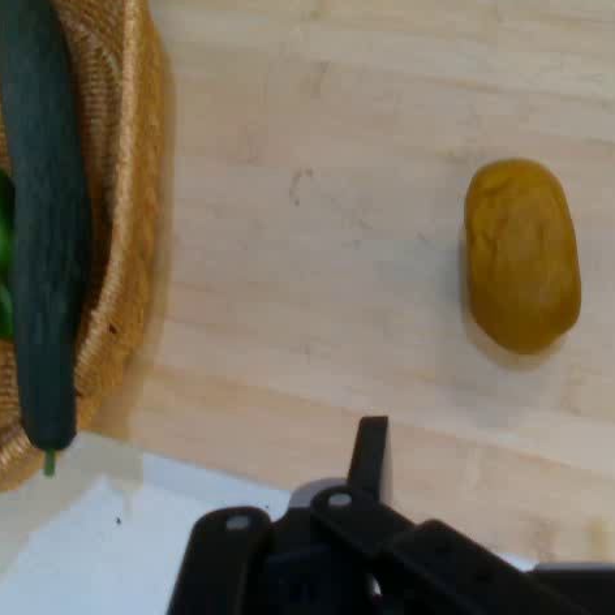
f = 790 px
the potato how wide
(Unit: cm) 5.1 cm.
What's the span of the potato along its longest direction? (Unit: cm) 9.3 cm.
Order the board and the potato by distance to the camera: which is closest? The potato.
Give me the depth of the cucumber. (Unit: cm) 38.8 cm.
